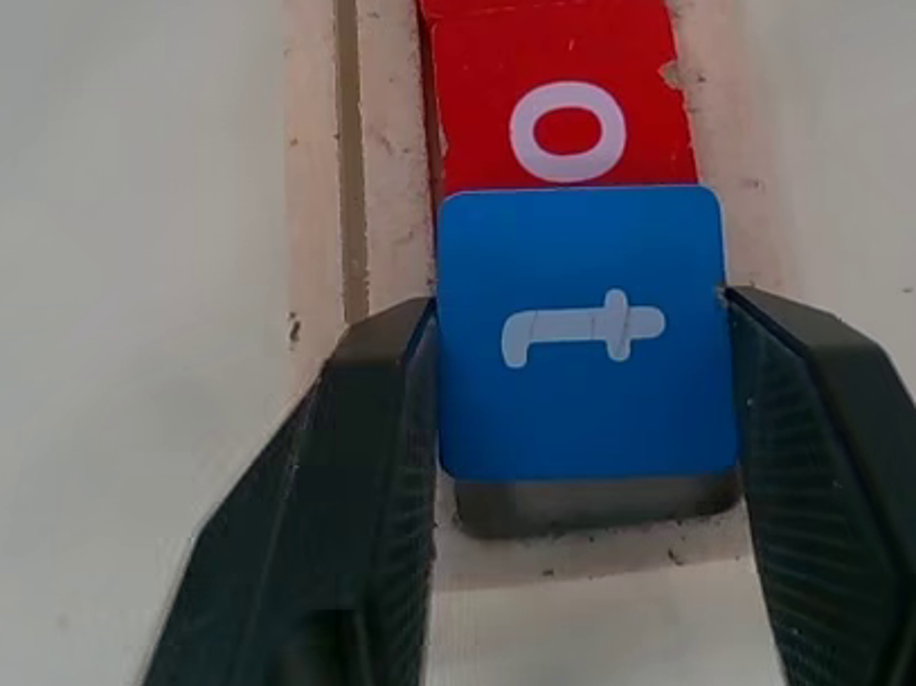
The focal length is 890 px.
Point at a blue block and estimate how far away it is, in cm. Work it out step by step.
Position in the image: (608, 383)
Edge pixels: (439, 338), (727, 329)
Span in pixels = √((727 - 439)² + (338 - 329)²) = 288 px
Actual span ≈ 3.0 cm
Distance from the camera = focal length · actual span / span in pixels = 890 · 3.0 / 288 = 9.3 cm
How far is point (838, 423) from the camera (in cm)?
6.8
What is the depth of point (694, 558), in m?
0.10
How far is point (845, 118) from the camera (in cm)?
11.9
